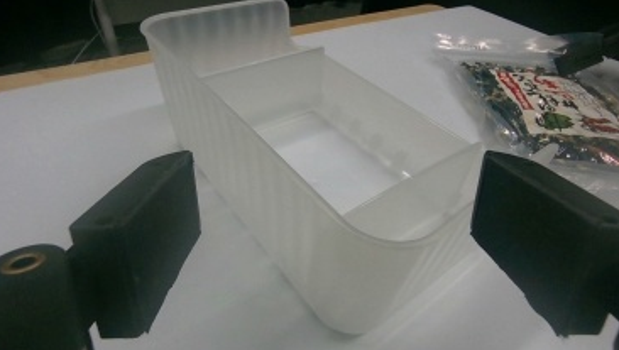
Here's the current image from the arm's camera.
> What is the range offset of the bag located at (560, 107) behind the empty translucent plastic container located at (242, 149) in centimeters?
About 17.4cm.
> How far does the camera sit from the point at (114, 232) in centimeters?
About 6.7cm.
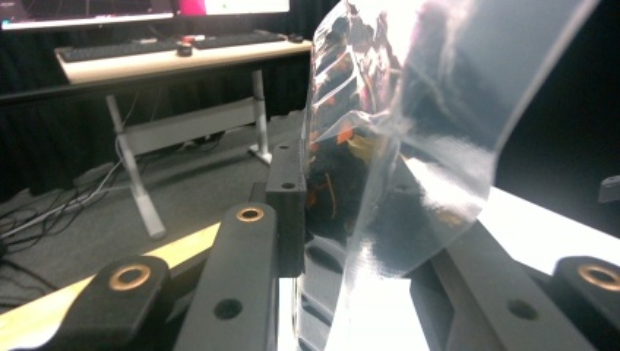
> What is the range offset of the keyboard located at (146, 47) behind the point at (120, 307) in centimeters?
About 128.6cm.
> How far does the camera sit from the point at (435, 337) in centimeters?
About 7.1cm.
